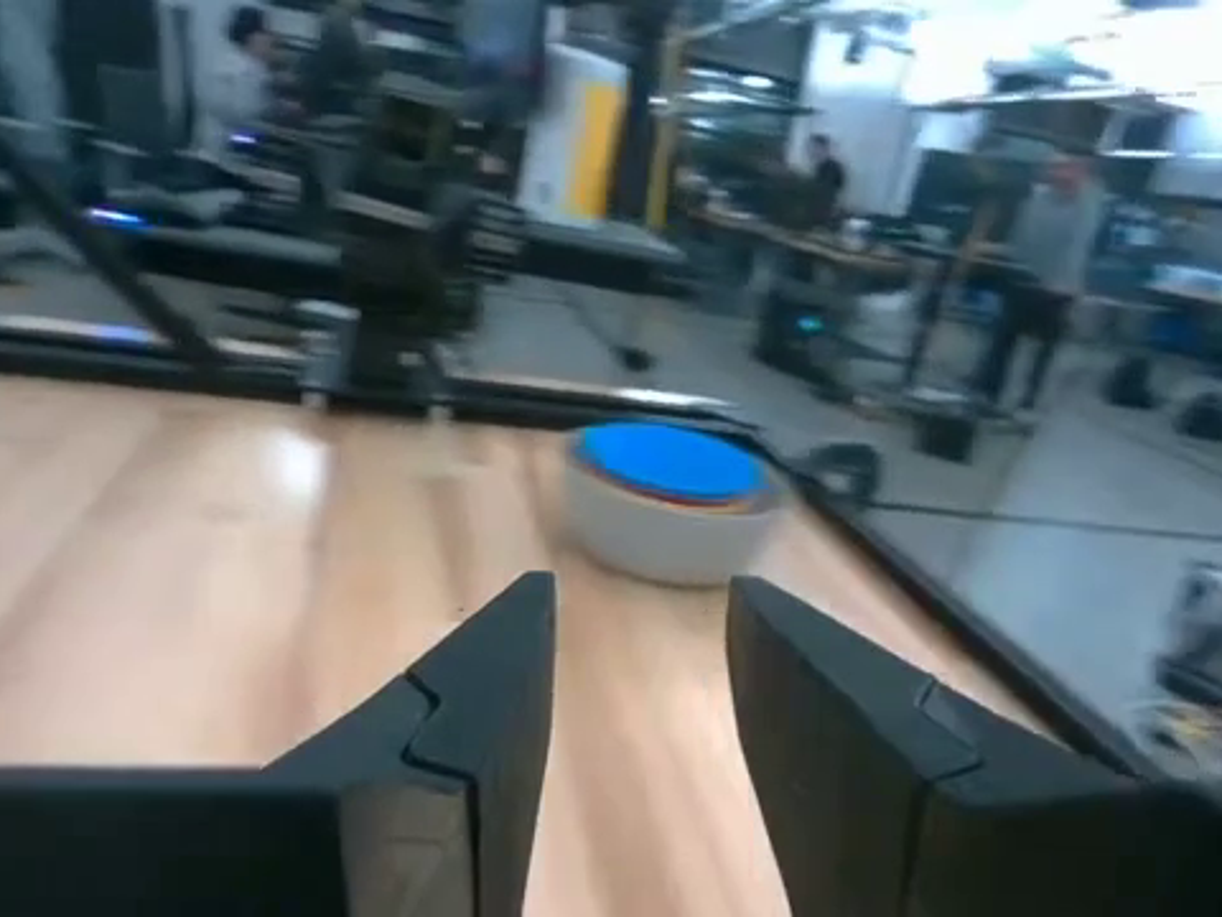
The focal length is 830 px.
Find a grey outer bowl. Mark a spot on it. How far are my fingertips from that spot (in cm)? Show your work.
Where the fingertips would meet: at (658, 606), depth ≈ 10.9 cm
Grey outer bowl: at (678, 546), depth ≈ 50.9 cm
Forward = object depth − fingertip depth = 50.9 − 10.9 = 40.0 cm
Right of the fingertips ≈ 5.1 cm
Down from the fingertips ≈ 3.1 cm
Distance = √(forward² + right² + down²) = √(40.0² + 5.1² + 3.1²) = 40.4 cm
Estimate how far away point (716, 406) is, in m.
0.88
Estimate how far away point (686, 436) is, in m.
0.59
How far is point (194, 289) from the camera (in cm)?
102.3
